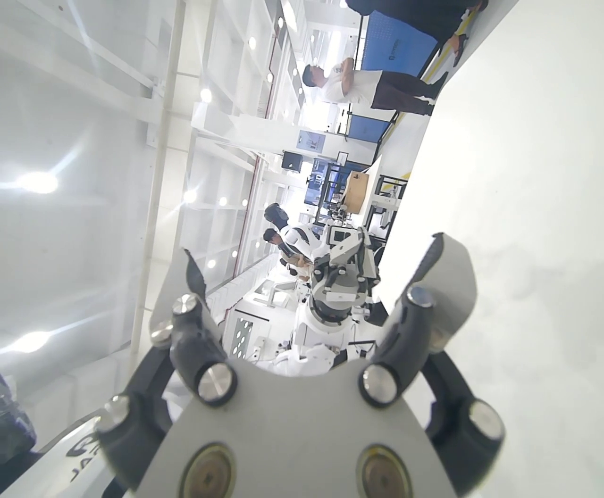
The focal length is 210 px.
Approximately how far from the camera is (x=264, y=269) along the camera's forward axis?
18.363 ft

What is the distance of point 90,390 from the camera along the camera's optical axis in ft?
10.01

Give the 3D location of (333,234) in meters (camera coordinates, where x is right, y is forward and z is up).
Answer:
(0.025, 0.361, -0.003)

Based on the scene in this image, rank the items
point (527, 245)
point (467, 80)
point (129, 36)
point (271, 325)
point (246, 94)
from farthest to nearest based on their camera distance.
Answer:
point (271, 325)
point (246, 94)
point (129, 36)
point (467, 80)
point (527, 245)

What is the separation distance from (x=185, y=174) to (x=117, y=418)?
3641 mm

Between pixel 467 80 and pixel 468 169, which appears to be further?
pixel 467 80

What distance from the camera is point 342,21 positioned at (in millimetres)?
3983

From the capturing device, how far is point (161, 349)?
77 mm

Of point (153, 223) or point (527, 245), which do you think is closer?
point (527, 245)

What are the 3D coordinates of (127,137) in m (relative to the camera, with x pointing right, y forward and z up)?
(-2.438, 2.679, 1.219)

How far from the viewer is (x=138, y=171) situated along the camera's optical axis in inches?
114.15

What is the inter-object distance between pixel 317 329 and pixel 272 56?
17.977 ft

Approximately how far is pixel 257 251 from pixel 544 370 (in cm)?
573.8

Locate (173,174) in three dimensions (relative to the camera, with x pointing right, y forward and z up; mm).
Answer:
(-2090, 3030, 850)

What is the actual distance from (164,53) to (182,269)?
4.11 m

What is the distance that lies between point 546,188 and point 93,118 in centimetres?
364.6

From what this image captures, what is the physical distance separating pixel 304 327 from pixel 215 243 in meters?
4.71

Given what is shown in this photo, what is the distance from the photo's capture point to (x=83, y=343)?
9.388ft

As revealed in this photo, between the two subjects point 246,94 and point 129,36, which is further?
point 246,94

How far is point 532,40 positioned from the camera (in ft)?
0.80

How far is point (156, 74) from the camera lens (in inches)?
109.29

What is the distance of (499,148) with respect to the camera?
0.26 m

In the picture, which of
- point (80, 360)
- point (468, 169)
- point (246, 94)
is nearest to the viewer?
point (468, 169)
